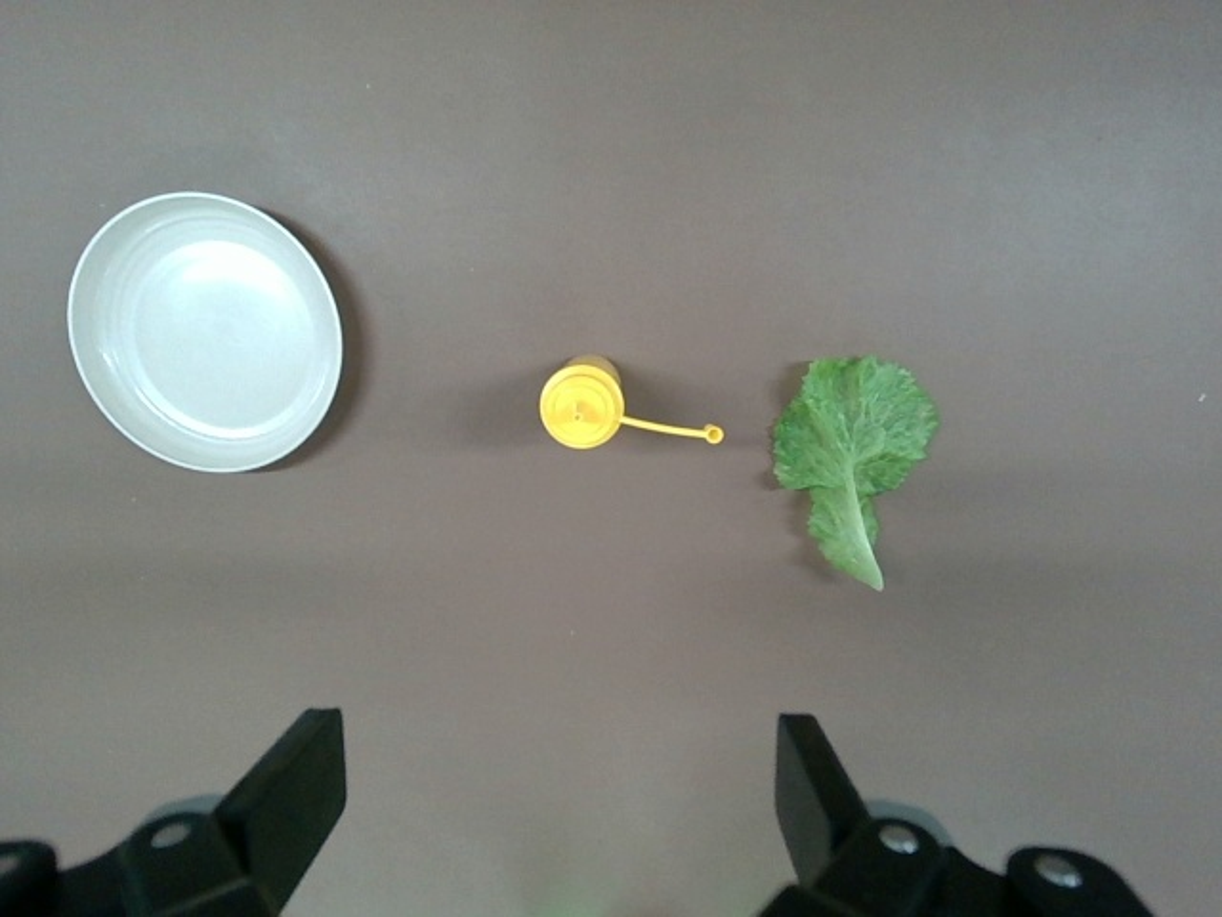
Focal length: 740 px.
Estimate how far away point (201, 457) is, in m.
0.554
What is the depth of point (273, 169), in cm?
52.6
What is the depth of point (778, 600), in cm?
59.1
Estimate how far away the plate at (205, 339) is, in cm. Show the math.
True size ~ 19.9 cm
Edges: (205, 193), (205, 470)
Size in pixels = 470 - 193 = 277 px
Depth = focal length * true size / size in pixels = 740 * 19.9 / 277 = 53.2 cm
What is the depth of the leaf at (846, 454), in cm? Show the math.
True size ~ 14.0 cm
Edges: (817, 539), (879, 360)
Size in pixels = sqrt((879 - 817)**2 + (539 - 360)**2) = 189 px
Depth = focal length * true size / size in pixels = 740 * 14.0 / 189 = 54.8 cm
